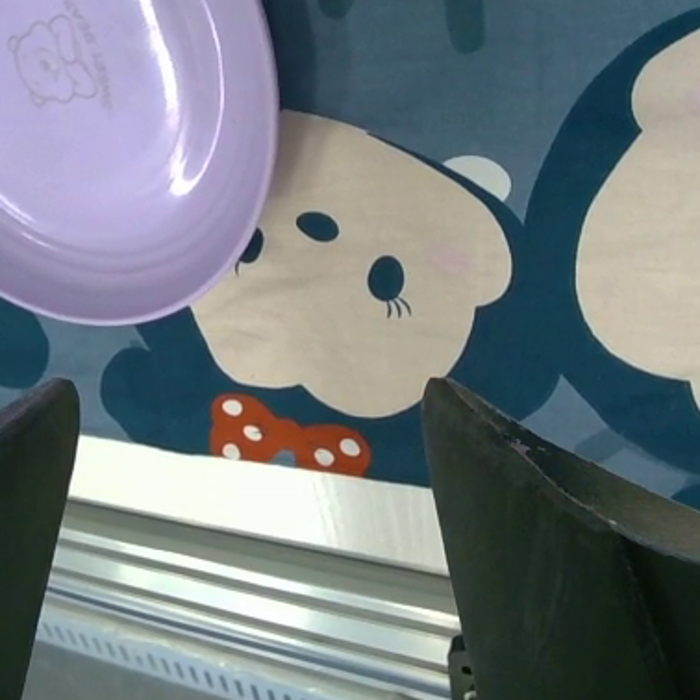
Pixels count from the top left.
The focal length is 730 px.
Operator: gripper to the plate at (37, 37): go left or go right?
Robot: The answer is left.
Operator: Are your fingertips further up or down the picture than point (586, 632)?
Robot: The fingertips are further up in the picture.
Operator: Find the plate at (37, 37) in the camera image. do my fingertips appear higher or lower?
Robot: The fingertips are lower in the camera image.
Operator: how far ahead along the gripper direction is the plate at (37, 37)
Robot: 16.4 centimeters along the approach axis.
